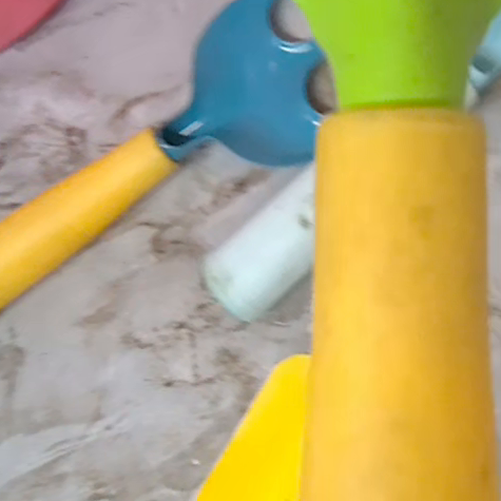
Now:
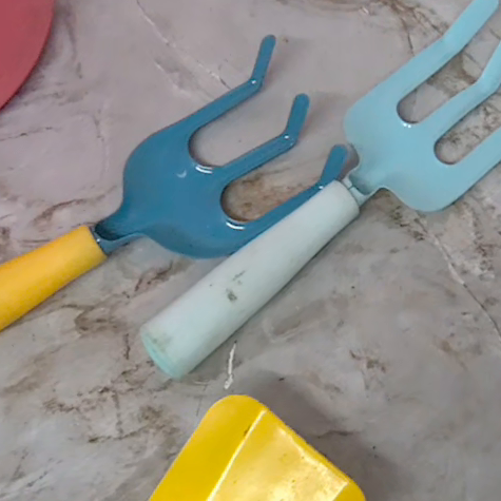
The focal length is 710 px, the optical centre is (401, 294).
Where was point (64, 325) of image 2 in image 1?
[140, 247]
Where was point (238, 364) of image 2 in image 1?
hidden
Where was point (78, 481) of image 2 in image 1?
[154, 429]
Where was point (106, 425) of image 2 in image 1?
[181, 368]
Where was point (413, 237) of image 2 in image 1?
out of view
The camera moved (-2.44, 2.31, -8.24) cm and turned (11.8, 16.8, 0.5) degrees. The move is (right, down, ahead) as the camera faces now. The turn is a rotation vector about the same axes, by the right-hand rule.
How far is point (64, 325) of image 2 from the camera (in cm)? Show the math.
Match in image 1: (140, 247)
Lens distortion: small
With the camera's turn undone = (140, 247) rotated by (-11.8, -16.8, -0.5) degrees = (-138, 404)
Disparity in x = -138 - 64 = -202 px
Pixels from centre = -138 - 401 = -539 px
Depth = (focal length * move right - pixels from centre * move ahead) / disparity = (710 * (-2.44) - (-539) * (-8.24)) / (-202) = (-1732.4 - 4441.36) / (-202) = -6173.76 / (-202) = 30.6 cm
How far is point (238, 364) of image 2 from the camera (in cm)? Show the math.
Match in image 1: hidden, so can't triangulate
Depth by eye: about 29.9 cm
